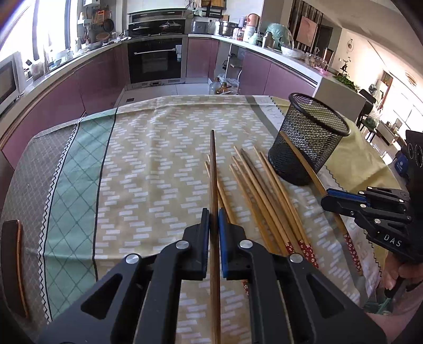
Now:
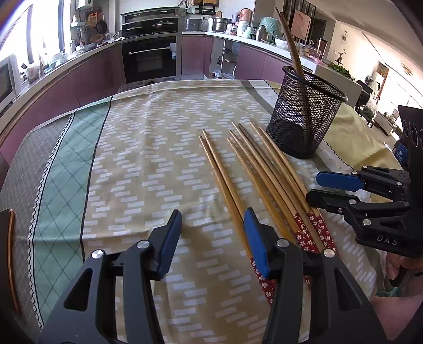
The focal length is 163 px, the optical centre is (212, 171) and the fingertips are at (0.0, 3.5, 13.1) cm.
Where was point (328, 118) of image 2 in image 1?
[328, 151]
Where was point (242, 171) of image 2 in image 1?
[242, 199]
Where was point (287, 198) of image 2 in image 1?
[281, 227]
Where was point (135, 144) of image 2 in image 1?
[141, 167]
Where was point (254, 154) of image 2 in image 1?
[254, 182]
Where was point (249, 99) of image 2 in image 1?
[253, 118]
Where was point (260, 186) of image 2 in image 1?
[257, 215]
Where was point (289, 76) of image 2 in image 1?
[294, 108]
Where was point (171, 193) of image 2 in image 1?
[176, 221]
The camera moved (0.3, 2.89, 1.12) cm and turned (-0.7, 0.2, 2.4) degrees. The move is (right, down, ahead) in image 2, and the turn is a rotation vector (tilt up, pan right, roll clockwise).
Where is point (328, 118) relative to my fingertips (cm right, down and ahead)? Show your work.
Same point in image 1: (328, 151)
Lens distortion: too large to triangulate
Depth: about 14.5 cm
Right of the camera: about 13.2 cm
Down from the camera: about -6.0 cm
Offset = (right, down, depth) - fingertips = (13.2, -6.0, 14.5) - (0.0, 3.5, 13.1) = (13.2, -9.5, 1.4) cm
Between the fingers? no
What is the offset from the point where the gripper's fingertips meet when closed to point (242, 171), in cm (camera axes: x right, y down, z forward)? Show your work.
Same point in image 1: (242, 199)
Lens distortion: small
With the camera's turn undone = (242, 199) rotated by (0.7, -0.2, -2.4) degrees = (242, 196)
Disparity in y = 196 - 171 = 25 px
Pixels from centre = 196 - 171 = 25 px
Depth = (focal length * move down - pixels from centre * move ahead) / disparity = (163 * 2.89 - 25 * 1.12) / 25 = (471.07 - 28) / 25 = 443.07 / 25 = 17.7 cm
Right of the camera = (x - centre x) * depth / focal length = (242 - 212) * 17.7 / 163 = 3.3 cm
Down from the camera = (y - centre y) * depth / focal length = (171 - 171) * 17.7 / 163 = 0.0 cm
Offset = (right, down, depth) - fingertips = (3.3, 0.0, 17.7) - (0.0, 3.5, 13.1) = (3.3, -3.5, 4.6) cm
Between the fingers? no
